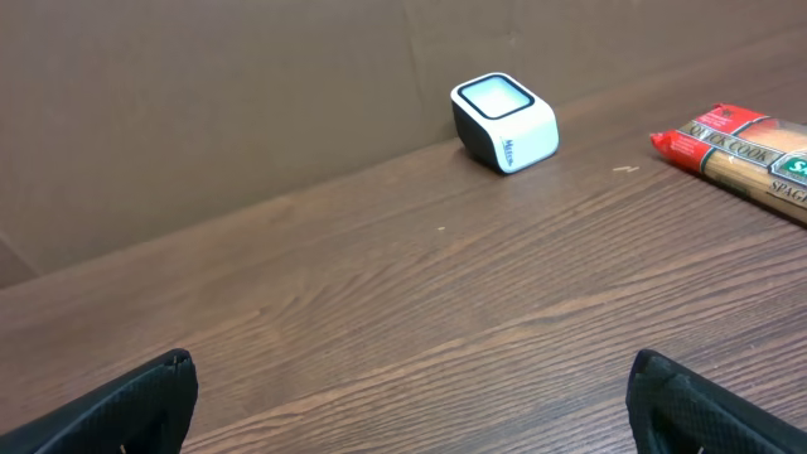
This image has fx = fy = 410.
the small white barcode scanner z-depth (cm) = 47.5
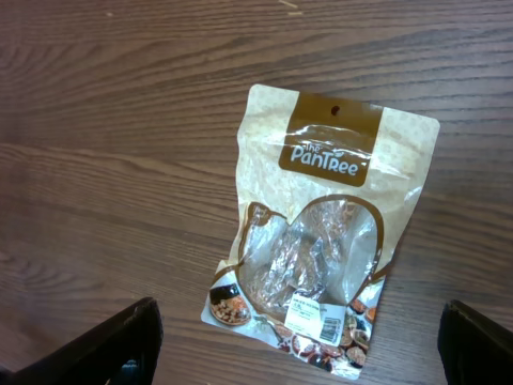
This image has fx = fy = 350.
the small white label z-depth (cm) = 29.3
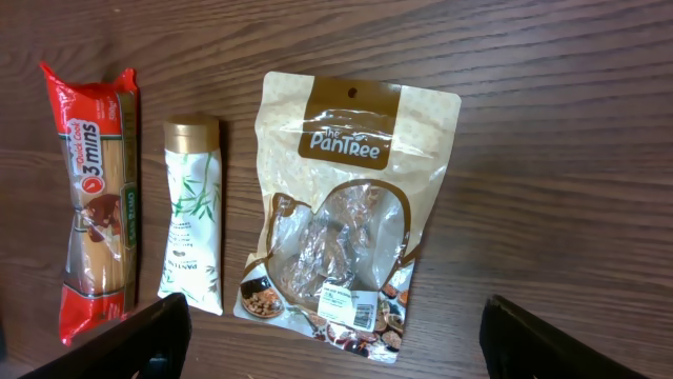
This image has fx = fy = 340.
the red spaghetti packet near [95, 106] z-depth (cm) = 32.7
